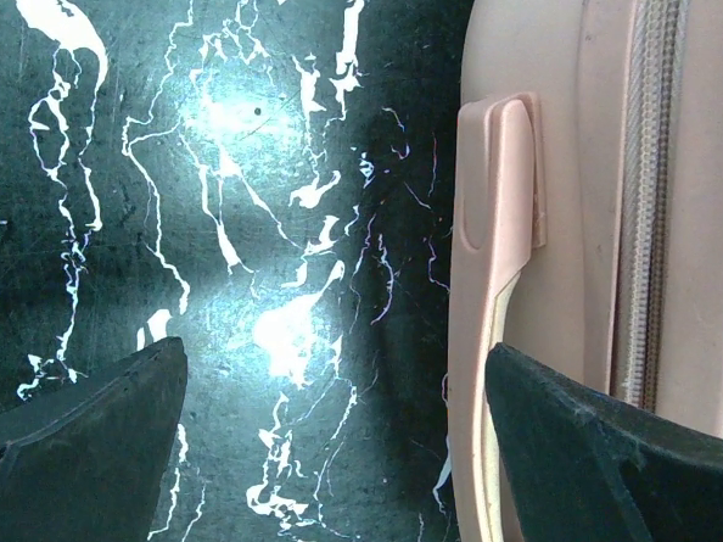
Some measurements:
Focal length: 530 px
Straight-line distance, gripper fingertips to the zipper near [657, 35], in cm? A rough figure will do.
11
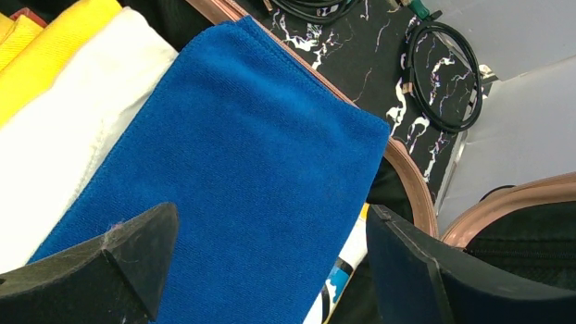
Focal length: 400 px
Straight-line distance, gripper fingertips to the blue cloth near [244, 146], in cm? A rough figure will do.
10
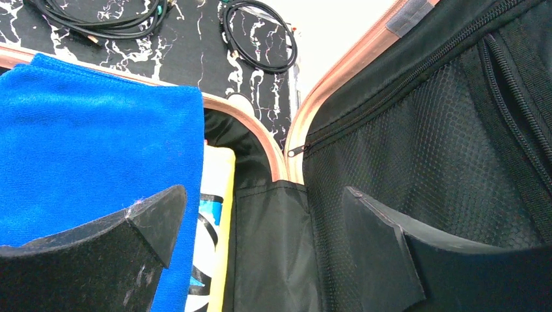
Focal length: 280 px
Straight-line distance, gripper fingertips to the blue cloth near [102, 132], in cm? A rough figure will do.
15
